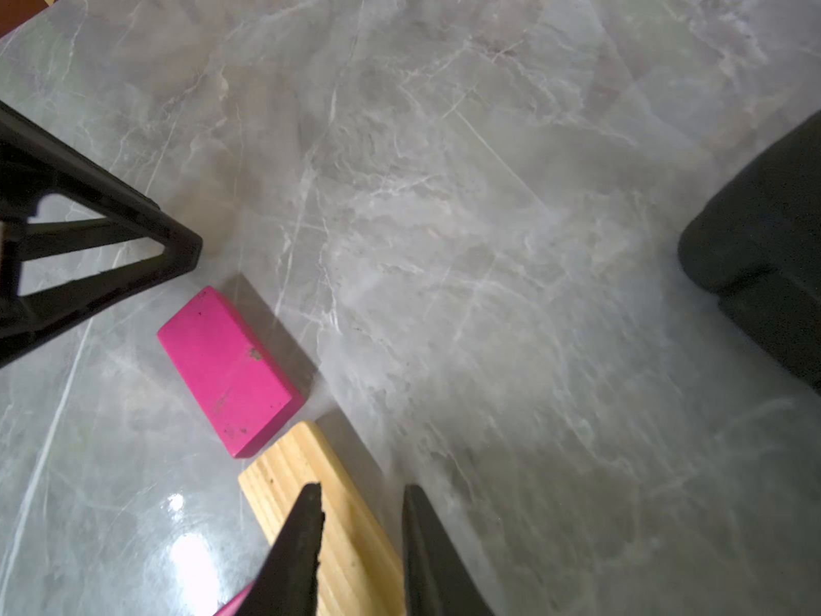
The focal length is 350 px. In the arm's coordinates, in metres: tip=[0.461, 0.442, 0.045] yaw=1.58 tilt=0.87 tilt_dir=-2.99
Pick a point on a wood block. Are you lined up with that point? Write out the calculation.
Wood block: at (293, 468)
Spot straight below the gripper: (375, 495)
Offset right in the picture ≈ -0.025 m
Offset up in the picture ≈ 0.008 m
Picture right, in the arm's axes = (cos(yaw), sin(yaw)) = (cos(1.58), sin(1.58)) = (-0.009, 1.000)
Picture up, in the arm's axes = (-sin(yaw), cos(yaw)) = (-1.000, -0.009)
Move = offset right × picture right + offset up × picture up = -0.025 × (-0.009, 1.000) + 0.008 × (-1.000, -0.009) = (-0.008, -0.025) m
Target = tip + move = (0.461, 0.442) + (-0.008, -0.025) = (0.453, 0.417) m
Length of the move = √((-0.008)² + (-0.025)²) = 0.026 m
Lined up (within 0.02 m)? 0.026 ≥ 0.02, so no
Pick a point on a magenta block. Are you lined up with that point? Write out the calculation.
Magenta block: at (229, 370)
Spot straight below the gripper: (375, 495)
Offset right in the picture ≈ -0.053 m
Offset up in the picture ≈ 0.039 m
Picture right, in the arm's axes = (cos(yaw), sin(yaw)) = (cos(1.58), sin(1.58)) = (-0.009, 1.000)
Picture up, in the arm's axes = (-sin(yaw), cos(yaw)) = (-1.000, -0.009)
Move = offset right × picture right + offset up × picture up = -0.053 × (-0.009, 1.000) + 0.039 × (-1.000, -0.009) = (-0.039, -0.053) m
Target = tip + move = (0.461, 0.442) + (-0.039, -0.053) = (0.422, 0.389) m
Length of the move = √((-0.039)² + (-0.053)²) = 0.066 m
Lined up (within 0.02 m)? 0.066 ≥ 0.02, so no
